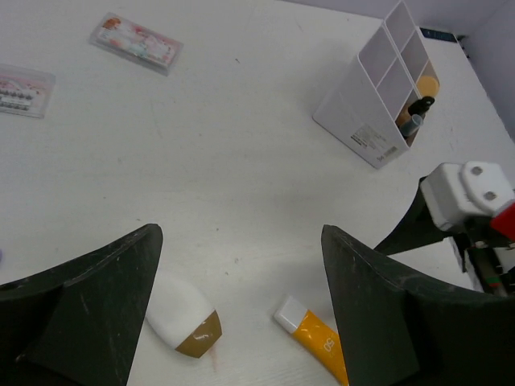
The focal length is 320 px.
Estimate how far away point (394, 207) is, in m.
0.496
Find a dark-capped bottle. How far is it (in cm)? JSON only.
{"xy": [414, 112], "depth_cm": 47.5}
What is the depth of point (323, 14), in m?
0.640
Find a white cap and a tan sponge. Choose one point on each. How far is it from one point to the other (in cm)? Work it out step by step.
White cap: at (291, 314), depth: about 36.3 cm
Tan sponge: at (426, 83), depth: about 50.4 cm
Difference in the image plane: about 39.7 cm
Depth difference = 50.4 - 36.3 = 14.1 cm
Distance = sqrt(difference in the image plane^2 + depth difference^2) = sqrt(39.7^2 + 14.1^2) = 42.1 cm
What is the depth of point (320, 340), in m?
0.361
